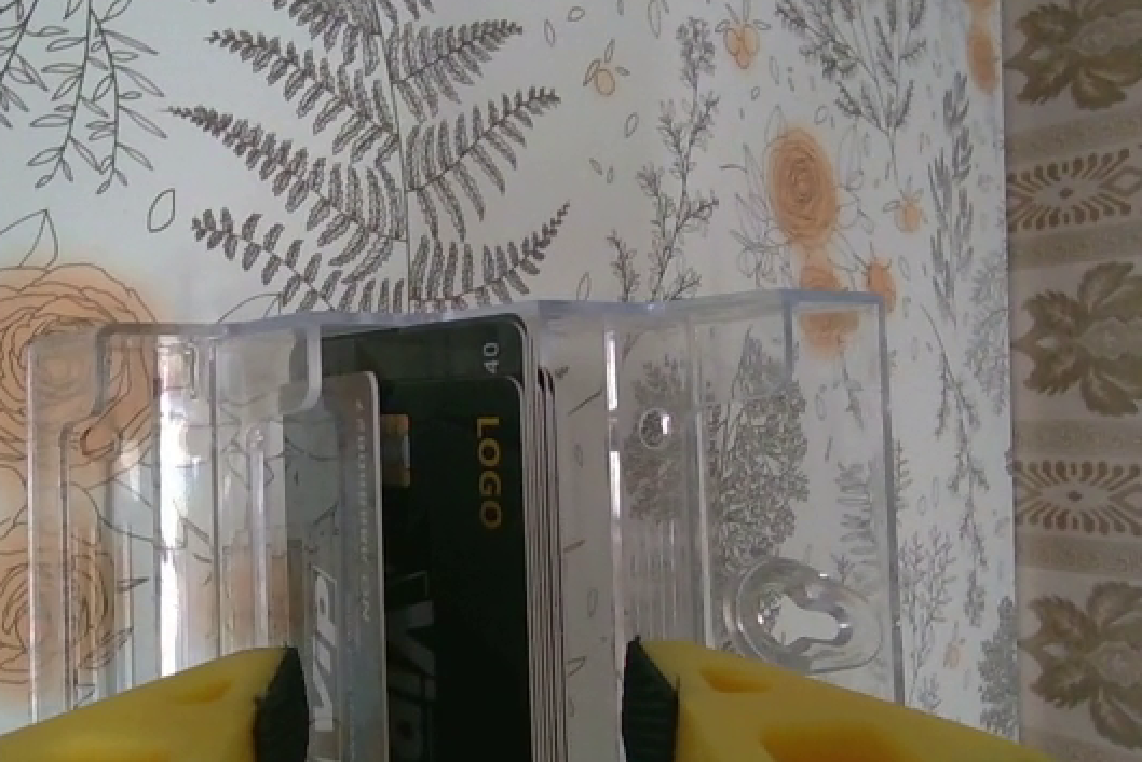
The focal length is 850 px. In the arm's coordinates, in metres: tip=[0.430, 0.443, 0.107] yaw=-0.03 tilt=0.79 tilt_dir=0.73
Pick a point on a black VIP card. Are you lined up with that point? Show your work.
Black VIP card: at (454, 516)
Spot straight below the gripper: (200, 580)
Gap right in the picture ~ 0.014 m
Gap up in the picture ~ 0.016 m
Picture right, in the arm's axes = (cos(yaw), sin(yaw)) = (cos(-0.03), sin(-0.03)) = (1.000, -0.030)
Picture up, in the arm's axes = (-sin(yaw), cos(yaw)) = (0.030, 1.000)
Move = gap right * picture right + gap up * picture up = 0.014 * (1.000, -0.030) + 0.016 * (0.030, 1.000) = (0.014, 0.016) m
New position = tip + move = (0.430, 0.443) + (0.014, 0.016) = (0.444, 0.459) m
Distance to move = sqrt(0.014**2 + 0.016**2) = 0.021 m
Lined up (within 0.02 m)? 0.021 >= 0.02, so no
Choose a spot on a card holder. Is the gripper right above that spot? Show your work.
Card holder: at (713, 463)
Spot straight below the gripper: (200, 580)
Gap right in the picture ~ 0.152 m
Gap up in the picture ~ 0.017 m
Picture right, in the arm's axes = (cos(yaw), sin(yaw)) = (cos(-0.03), sin(-0.03)) = (1.000, -0.030)
Picture up, in the arm's axes = (-sin(yaw), cos(yaw)) = (0.030, 1.000)
Move = gap right * picture right + gap up * picture up = 0.152 * (1.000, -0.030) + 0.017 * (0.030, 1.000) = (0.153, 0.012) m
New position = tip + move = (0.430, 0.443) + (0.153, 0.012) = (0.583, 0.455) m
Distance to move = sqrt(0.153**2 + 0.012**2) = 0.153 m
Lined up (within 0.02 m)? 0.153 >= 0.02, so no
